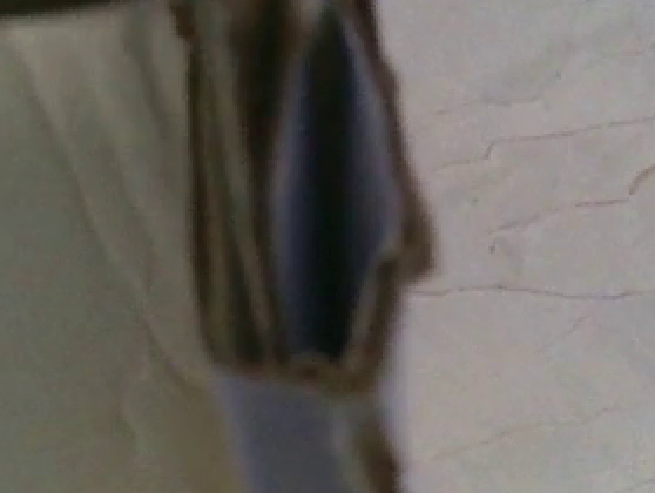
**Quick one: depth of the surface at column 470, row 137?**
185 millimetres

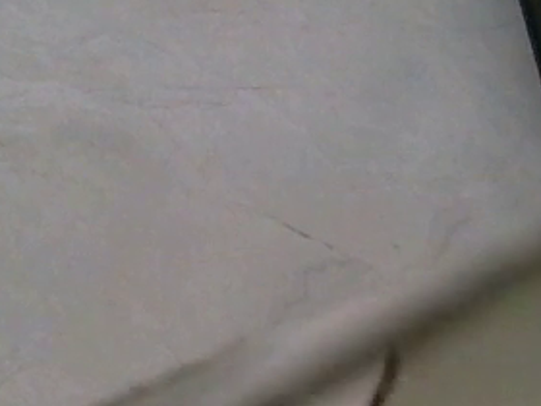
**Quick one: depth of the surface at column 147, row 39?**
262 millimetres

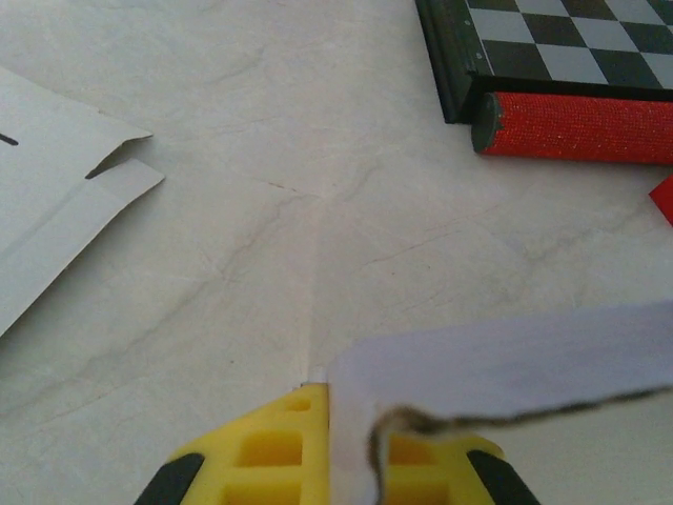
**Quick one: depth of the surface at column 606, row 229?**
257 millimetres

